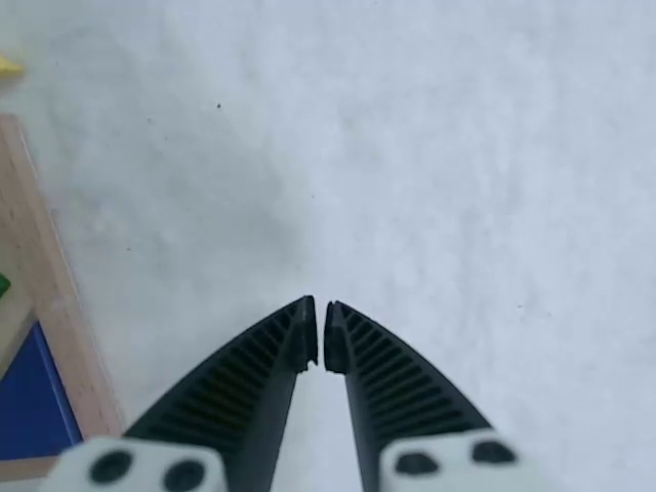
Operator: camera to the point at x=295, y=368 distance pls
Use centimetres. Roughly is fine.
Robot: About 12 cm
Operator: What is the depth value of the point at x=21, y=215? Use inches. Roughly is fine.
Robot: About 5 in
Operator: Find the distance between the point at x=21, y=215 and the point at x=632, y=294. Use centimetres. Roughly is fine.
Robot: About 19 cm
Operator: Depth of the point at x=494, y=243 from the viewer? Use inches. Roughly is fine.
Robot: About 6 in
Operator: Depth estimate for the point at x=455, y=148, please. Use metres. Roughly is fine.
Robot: About 0.14 m
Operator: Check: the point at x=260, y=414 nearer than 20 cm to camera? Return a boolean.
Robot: True
